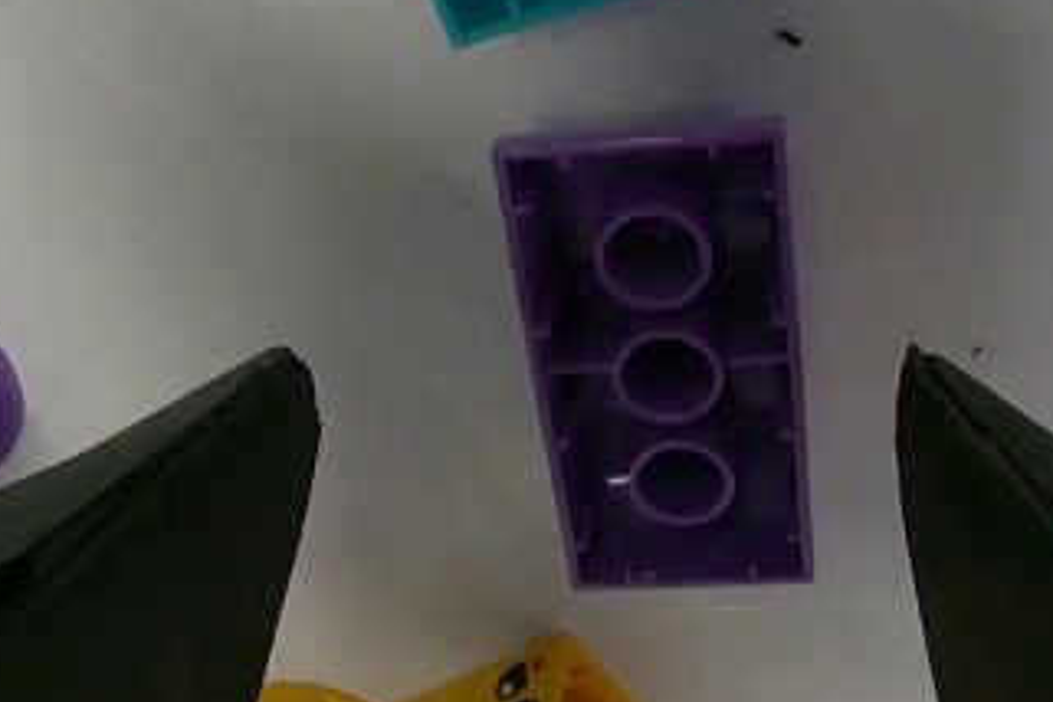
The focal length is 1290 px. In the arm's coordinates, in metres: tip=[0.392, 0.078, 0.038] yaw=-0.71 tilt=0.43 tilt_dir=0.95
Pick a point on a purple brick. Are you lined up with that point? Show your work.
Purple brick: at (651, 264)
Spot straight below the gripper: (603, 371)
Gap right in the picture: about 0.006 m
Gap up in the picture: about 0.013 m
Picture right, in the arm's axes = (cos(yaw), sin(yaw)) = (cos(-0.71), sin(-0.71)) = (0.758, -0.652)
Picture up, in the arm's axes = (-sin(yaw), cos(yaw)) = (0.652, 0.758)
Move = gap right * picture right + gap up * picture up = 0.006 * (0.758, -0.652) + 0.013 * (0.652, 0.758) = (0.013, 0.006) m
Goal = tip + move = (0.392, 0.078) + (0.013, 0.006) = (0.405, 0.084) m
Length of the move = sqrt(0.013^2 + 0.006^2) = 0.014 m
Lined up (within 0.02 m)? 0.014 < 0.02, so yes
